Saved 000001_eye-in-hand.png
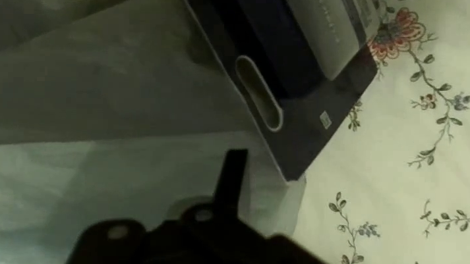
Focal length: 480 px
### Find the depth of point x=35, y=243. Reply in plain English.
Roughly 154 mm.

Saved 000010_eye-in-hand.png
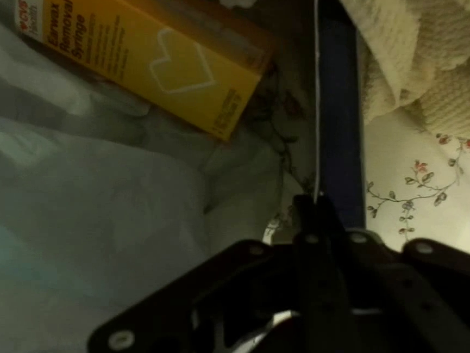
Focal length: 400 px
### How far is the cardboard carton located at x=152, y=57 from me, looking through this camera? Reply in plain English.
189 mm from the camera.

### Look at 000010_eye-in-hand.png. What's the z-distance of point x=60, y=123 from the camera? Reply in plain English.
193 mm or so.

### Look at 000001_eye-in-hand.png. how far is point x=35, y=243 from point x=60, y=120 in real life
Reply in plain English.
approx 38 mm

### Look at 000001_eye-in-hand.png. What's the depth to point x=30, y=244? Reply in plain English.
It's roughly 153 mm from the lens.

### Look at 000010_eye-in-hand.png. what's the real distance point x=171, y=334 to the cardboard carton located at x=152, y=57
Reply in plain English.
Roughly 138 mm in a straight line.

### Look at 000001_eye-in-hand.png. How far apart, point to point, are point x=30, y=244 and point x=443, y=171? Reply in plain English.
Straight line: 224 mm.

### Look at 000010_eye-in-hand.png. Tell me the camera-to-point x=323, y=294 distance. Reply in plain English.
The depth is 93 mm.

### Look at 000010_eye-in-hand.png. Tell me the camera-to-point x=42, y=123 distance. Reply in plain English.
Roughly 190 mm.

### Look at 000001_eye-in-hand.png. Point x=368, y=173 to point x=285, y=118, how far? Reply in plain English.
About 119 mm.

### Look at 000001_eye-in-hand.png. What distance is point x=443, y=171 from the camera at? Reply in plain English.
Roughly 280 mm.

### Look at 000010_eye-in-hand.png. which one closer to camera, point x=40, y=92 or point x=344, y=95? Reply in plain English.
Point x=344, y=95, it seems.

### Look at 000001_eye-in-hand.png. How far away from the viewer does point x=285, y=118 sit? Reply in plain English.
196 mm, roughly.

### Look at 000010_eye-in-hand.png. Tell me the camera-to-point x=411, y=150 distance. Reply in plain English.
About 286 mm from the camera.

